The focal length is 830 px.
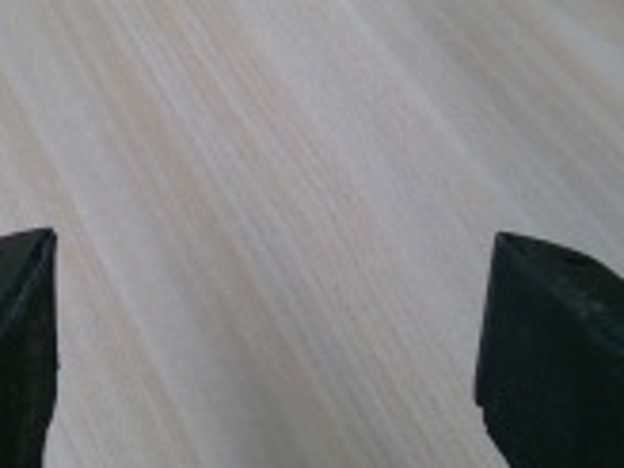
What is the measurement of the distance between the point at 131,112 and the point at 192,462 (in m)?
0.083

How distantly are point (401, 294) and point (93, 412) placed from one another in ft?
0.233

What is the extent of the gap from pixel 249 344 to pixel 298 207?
3.3cm

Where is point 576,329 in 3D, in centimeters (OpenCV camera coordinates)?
(2.6, 0.9, 8.6)

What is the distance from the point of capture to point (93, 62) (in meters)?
0.200

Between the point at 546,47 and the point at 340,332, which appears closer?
the point at 340,332

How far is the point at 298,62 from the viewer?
0.201 meters

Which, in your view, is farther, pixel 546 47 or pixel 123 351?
pixel 546 47

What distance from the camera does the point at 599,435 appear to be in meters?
0.082

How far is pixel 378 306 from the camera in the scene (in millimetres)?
182

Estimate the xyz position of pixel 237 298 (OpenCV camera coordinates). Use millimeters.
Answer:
(-17, 14, 182)

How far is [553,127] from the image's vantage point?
196 mm

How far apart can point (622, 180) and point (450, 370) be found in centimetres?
5.8

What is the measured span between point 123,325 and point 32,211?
3.6 centimetres

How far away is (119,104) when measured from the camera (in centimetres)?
19.7

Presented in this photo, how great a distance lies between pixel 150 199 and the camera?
189 mm

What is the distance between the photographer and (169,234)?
18.6 centimetres

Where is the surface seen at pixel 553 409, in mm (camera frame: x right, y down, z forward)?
(25, 18, 91)

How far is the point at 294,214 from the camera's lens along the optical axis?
0.188m

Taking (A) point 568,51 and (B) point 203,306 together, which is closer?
(B) point 203,306

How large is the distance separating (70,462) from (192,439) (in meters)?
0.026
